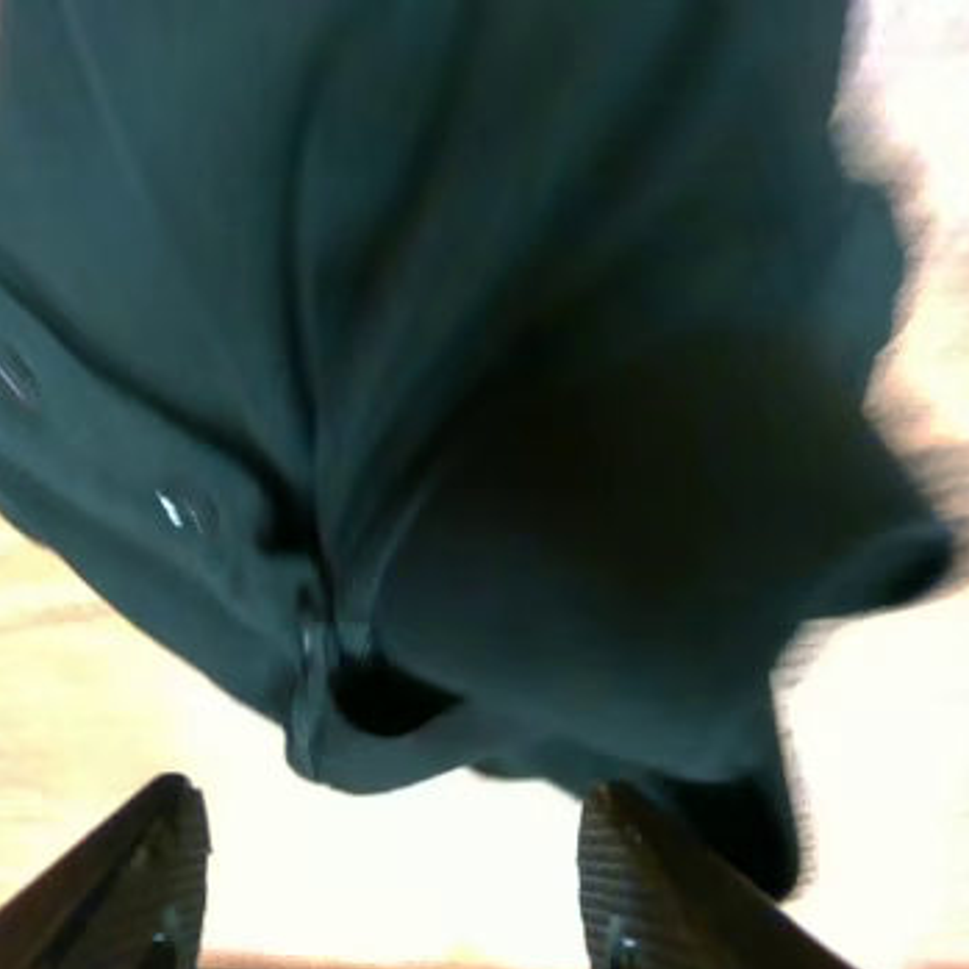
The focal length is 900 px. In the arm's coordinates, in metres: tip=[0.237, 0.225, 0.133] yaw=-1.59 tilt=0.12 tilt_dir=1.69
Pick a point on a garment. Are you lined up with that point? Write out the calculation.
Garment: pixel (417, 273)
Where the gripper would land: (461, 388)
Error right in the image ~ -0.009 m
Error up in the image ~ 0.033 m
Image right, in the arm's axes = (cos(yaw), sin(yaw)) = (cos(-1.59), sin(-1.59)) = (-0.019, -1.000)
Image up, in the arm's axes = (-sin(yaw), cos(yaw)) = (1.000, -0.019)
Move = error right * image right + error up * image up = -0.009 * (-0.019, -1.000) + 0.033 * (1.000, -0.019) = (0.033, 0.008) m
Target = tip + move = (0.237, 0.225) + (0.033, 0.008) = (0.270, 0.233) m
Length of the move = sqrt(0.033**2 + 0.008**2) = 0.034 m
Lined up (within 0.02 m)? 0.034 >= 0.02, so no
